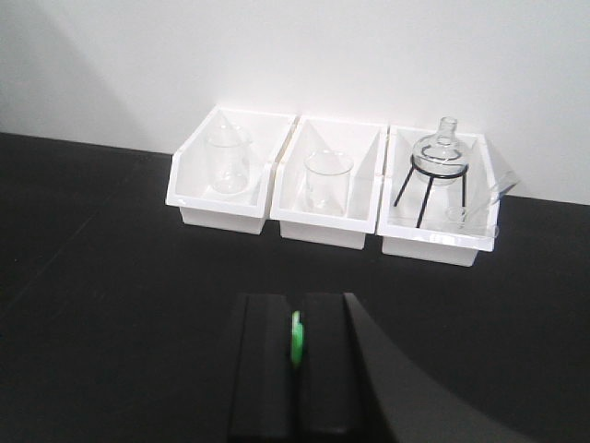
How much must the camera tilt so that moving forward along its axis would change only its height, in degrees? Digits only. 52
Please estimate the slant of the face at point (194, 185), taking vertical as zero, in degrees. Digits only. 0
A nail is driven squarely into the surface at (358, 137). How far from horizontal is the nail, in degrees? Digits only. 10
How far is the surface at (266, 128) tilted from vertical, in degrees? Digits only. 22
